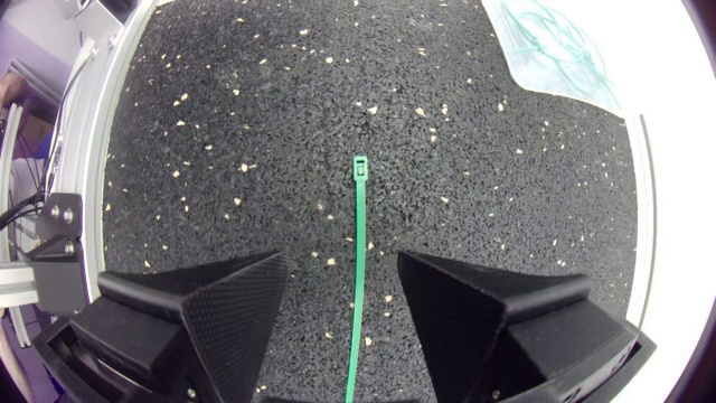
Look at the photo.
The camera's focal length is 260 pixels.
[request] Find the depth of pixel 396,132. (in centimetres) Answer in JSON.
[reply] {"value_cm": 15.8}
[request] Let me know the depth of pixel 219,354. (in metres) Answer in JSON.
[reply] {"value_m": 0.053}
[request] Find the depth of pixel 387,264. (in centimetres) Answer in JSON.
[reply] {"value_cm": 14.9}
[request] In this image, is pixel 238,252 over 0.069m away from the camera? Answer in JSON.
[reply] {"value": true}
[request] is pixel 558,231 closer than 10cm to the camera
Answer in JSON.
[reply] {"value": false}
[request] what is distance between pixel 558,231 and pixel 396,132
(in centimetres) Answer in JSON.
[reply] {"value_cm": 15.6}
